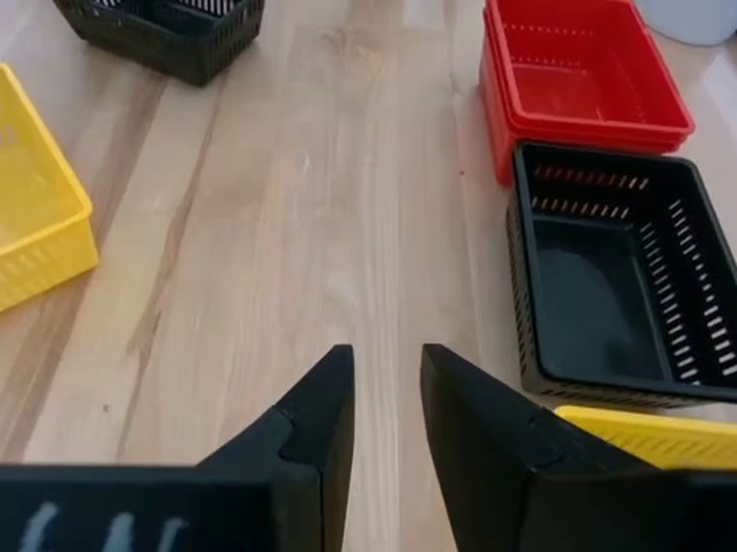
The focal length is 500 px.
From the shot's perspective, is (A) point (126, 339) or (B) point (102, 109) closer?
(A) point (126, 339)

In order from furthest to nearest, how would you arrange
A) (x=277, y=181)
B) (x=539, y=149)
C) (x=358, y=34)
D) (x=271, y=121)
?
1. (x=358, y=34)
2. (x=271, y=121)
3. (x=277, y=181)
4. (x=539, y=149)

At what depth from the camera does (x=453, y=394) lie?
0.084 metres

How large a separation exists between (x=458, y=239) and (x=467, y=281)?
0.032 meters

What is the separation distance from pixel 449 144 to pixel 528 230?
135mm

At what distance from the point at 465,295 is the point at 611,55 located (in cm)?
24.7

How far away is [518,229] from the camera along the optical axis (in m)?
0.291

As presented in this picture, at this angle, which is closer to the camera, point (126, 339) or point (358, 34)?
point (126, 339)

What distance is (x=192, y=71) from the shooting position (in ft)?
1.219

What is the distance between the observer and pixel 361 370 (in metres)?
0.274

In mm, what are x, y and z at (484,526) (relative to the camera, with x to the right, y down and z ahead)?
(17, 37, 73)

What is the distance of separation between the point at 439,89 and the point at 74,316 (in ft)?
1.060

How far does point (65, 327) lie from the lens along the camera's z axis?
26.6 centimetres

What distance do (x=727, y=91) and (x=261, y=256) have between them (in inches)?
17.37

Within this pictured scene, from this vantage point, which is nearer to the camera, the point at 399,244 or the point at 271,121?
the point at 399,244

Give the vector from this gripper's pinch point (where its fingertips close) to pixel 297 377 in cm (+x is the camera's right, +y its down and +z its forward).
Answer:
(-4.3, 3.6, 15.8)

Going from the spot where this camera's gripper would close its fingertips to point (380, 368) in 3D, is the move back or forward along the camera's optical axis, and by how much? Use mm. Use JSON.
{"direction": "forward", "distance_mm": 167}

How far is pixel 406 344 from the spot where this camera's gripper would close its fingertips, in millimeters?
179

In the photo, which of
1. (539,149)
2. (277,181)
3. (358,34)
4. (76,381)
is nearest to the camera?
(76,381)

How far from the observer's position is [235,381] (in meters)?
0.262

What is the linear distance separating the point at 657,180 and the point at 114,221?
1.133 feet

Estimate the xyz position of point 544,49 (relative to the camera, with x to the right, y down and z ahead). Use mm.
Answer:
(145, -187, 420)

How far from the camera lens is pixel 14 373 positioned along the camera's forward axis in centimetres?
24.9

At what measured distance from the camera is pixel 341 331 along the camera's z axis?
28.6 cm

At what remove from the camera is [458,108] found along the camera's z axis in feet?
1.339

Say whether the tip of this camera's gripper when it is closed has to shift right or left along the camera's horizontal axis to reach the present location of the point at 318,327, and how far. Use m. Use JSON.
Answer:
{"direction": "left", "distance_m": 0.033}

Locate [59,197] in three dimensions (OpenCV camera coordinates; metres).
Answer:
(-0.199, -0.051, 0.307)
